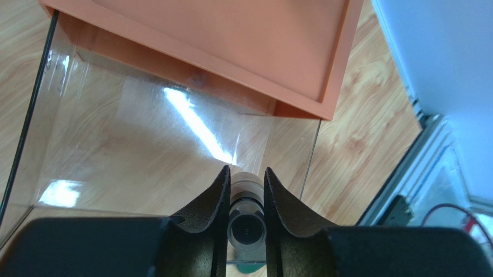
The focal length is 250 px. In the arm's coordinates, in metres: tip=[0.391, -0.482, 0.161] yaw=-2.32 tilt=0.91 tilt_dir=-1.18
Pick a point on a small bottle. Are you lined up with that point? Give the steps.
Small bottle: at (247, 226)
Going straight down, the gripper lands at: (187, 148)
Error right in the image ≈ -0.022 m, after correcting for the viewing angle (in raw pixels, the point is right of the landing spot)
Error up in the image ≈ -0.014 m
Image right, in the arm's axes = (cos(yaw), sin(yaw)) = (cos(-2.32), sin(-2.32)) = (-0.681, -0.732)
Image up, in the arm's axes = (-sin(yaw), cos(yaw)) = (0.732, -0.681)
Move = error right × image right + error up × image up = -0.022 × (-0.681, -0.732) + (-0.014) × (0.732, -0.681) = (0.005, 0.026) m
Goal = tip + move = (0.391, -0.482) + (0.005, 0.026) = (0.396, -0.456) m
Distance to move = √(0.005² + 0.026²) = 0.026 m
Lined up (within 0.02 m)? 0.026 ≥ 0.02, so no
